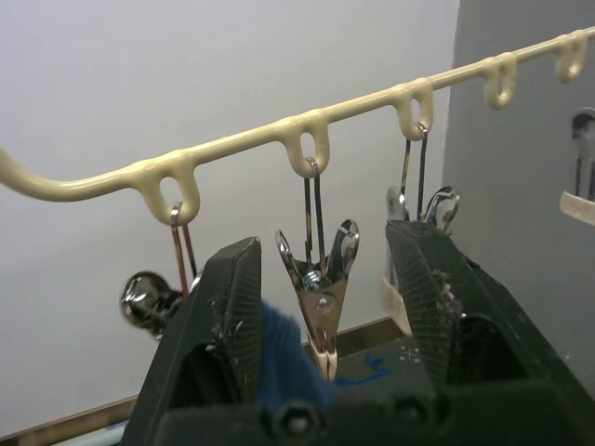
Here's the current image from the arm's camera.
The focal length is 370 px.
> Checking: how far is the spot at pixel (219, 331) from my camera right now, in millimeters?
67 millimeters
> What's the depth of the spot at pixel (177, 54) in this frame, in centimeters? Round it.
69 centimeters
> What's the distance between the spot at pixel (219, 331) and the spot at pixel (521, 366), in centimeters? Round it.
5 centimeters
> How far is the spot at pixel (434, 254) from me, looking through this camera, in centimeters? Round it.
8 centimeters
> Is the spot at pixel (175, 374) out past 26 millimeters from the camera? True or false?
true
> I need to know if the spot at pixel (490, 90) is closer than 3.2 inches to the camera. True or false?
false
